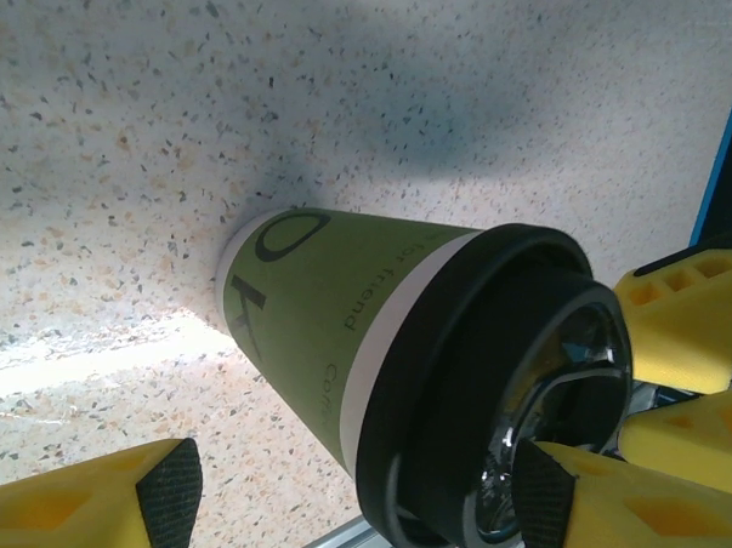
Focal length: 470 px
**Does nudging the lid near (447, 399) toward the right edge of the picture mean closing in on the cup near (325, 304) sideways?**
No

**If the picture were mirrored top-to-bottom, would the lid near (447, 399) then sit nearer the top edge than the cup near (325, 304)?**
Yes

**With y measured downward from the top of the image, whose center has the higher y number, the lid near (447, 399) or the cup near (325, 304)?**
The lid

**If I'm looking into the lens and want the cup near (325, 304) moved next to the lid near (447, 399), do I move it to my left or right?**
Left

